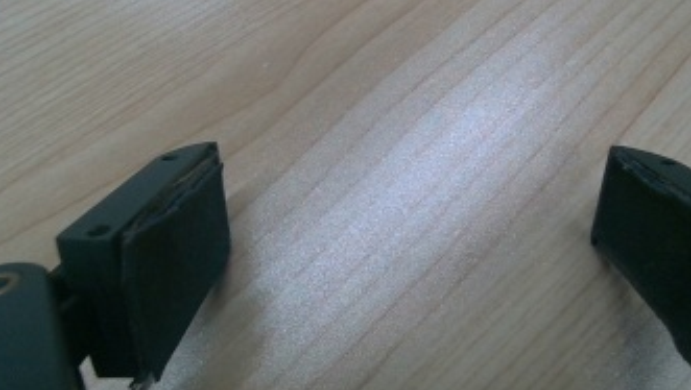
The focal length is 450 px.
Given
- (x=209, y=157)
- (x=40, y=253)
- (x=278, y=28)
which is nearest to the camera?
(x=209, y=157)

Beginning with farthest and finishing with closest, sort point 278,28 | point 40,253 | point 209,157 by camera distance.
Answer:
point 278,28, point 40,253, point 209,157

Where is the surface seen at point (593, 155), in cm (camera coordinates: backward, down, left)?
(-10.8, -1.0, -6.2)

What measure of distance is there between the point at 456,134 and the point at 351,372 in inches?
2.39

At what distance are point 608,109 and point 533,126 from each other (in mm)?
22

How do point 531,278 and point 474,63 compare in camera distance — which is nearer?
point 531,278

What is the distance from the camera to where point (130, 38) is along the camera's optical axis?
128 mm

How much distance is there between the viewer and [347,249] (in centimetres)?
10.2

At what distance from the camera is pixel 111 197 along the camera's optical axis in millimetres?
66

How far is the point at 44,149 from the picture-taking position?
11.5 centimetres

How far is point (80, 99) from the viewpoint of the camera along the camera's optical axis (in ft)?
0.396

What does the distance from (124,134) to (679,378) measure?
0.137 meters

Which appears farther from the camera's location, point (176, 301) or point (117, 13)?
point (117, 13)

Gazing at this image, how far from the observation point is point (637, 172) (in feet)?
0.207

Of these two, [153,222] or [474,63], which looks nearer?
[153,222]

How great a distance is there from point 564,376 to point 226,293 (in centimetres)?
7.2

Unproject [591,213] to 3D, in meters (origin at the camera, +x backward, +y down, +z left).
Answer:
(-0.102, 0.004, -0.058)

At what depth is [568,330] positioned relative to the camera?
0.304 feet

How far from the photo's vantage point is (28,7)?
13.4cm

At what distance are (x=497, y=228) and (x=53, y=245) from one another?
0.100 meters

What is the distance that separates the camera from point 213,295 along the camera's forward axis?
0.326ft

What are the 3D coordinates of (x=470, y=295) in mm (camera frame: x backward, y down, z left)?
(-97, 22, -27)
